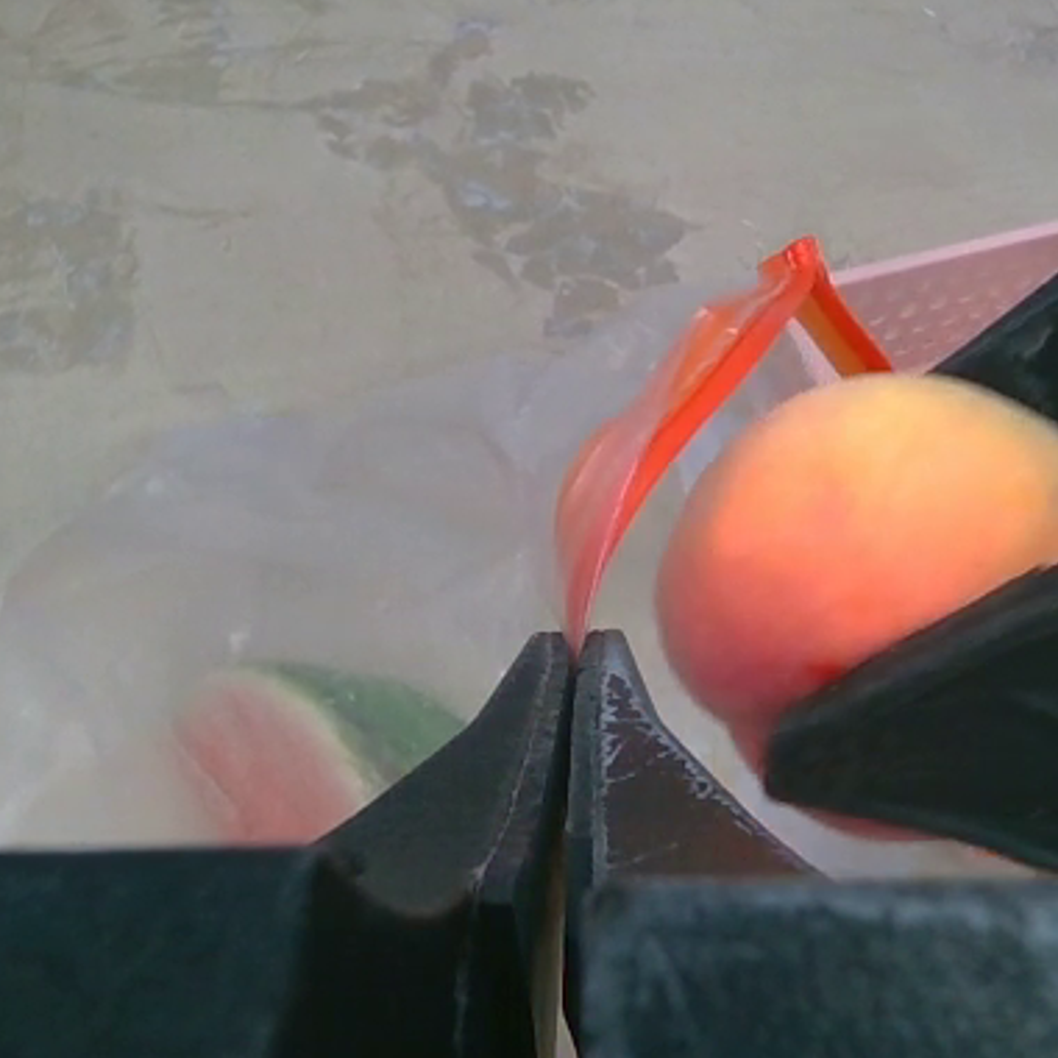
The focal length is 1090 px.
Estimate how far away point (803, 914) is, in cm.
3.2
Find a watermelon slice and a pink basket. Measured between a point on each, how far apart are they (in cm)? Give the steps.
Watermelon slice: at (285, 747), depth ≈ 33.3 cm
Pink basket: at (931, 302), depth ≈ 41.3 cm
Difference in the image plane ≈ 26.7 cm
Depth difference = 41.3 − 33.3 = 8.0 cm
Total distance = √(difference in the image plane² + depth difference²) = √(26.7² + 8.0²) = 27.9 cm
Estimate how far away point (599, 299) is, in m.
0.45
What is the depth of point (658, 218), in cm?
47.9
